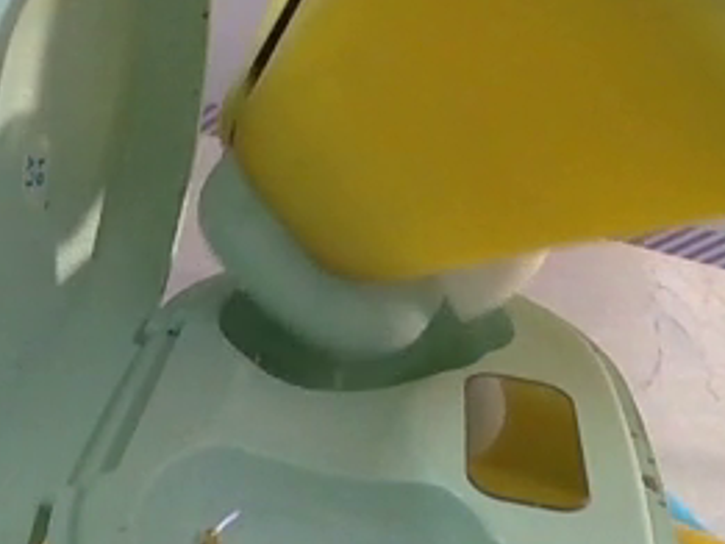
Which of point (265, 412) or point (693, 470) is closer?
point (265, 412)

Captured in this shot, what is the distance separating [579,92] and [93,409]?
1.71 inches

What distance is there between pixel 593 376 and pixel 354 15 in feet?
0.13

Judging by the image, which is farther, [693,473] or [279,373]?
[693,473]

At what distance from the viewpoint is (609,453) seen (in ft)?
0.26

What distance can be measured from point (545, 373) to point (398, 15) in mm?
36

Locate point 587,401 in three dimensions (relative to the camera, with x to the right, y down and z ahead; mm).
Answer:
(17, 10, 85)

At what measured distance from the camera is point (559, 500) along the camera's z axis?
0.07m

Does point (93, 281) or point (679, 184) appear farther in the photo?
point (93, 281)

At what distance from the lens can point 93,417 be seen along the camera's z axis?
0.08m

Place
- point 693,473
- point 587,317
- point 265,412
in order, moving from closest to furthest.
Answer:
point 265,412, point 693,473, point 587,317

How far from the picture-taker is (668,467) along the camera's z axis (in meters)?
0.48

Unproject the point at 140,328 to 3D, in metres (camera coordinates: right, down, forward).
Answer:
(-0.018, 0.005, 0.089)

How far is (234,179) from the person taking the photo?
78 mm

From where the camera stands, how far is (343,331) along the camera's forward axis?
0.261 feet

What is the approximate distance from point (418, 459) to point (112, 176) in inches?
1.38

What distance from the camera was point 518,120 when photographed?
0.07 m

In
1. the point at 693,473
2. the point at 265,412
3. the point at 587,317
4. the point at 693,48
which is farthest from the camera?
the point at 587,317

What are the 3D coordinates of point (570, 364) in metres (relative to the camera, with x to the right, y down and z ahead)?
(0.017, 0.007, 0.089)

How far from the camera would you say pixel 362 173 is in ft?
0.23

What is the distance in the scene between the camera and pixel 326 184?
72mm

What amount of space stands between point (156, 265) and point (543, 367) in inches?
1.34
